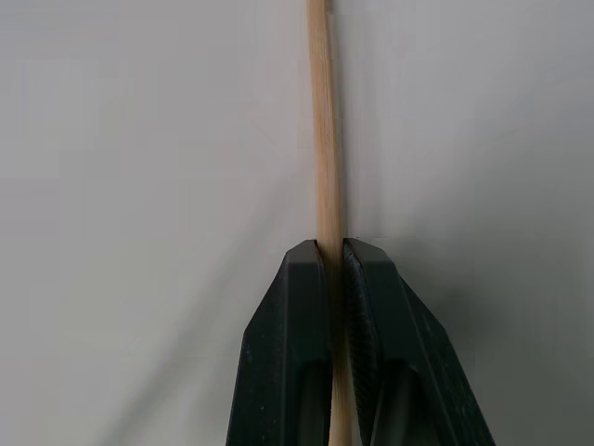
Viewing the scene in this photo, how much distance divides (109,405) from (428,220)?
3.95 inches

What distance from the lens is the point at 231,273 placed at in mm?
102

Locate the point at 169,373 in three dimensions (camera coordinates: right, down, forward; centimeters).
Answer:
(-3.4, 4.1, 9.9)

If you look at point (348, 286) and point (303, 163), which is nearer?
point (348, 286)

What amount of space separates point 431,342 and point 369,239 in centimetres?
4.0

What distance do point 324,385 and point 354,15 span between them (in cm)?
10.8

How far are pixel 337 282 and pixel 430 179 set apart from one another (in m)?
0.041

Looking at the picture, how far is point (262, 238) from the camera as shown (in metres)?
0.103

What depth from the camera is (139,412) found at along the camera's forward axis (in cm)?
9.7

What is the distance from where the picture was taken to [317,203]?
0.102 m

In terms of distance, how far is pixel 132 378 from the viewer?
3.93 inches

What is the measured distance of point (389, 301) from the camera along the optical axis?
6.7cm

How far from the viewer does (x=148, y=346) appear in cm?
10.2

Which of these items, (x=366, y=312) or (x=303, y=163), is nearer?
(x=366, y=312)

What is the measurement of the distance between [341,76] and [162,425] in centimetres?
11.0

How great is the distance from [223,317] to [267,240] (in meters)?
0.024

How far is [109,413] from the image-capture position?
0.098 meters

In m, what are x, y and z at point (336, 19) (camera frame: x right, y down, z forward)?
(0.013, -0.065, 0.115)

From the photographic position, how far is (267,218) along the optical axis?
4.08 inches

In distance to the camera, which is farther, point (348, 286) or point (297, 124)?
point (297, 124)

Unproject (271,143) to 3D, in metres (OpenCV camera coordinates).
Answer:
(-0.007, -0.024, 0.109)
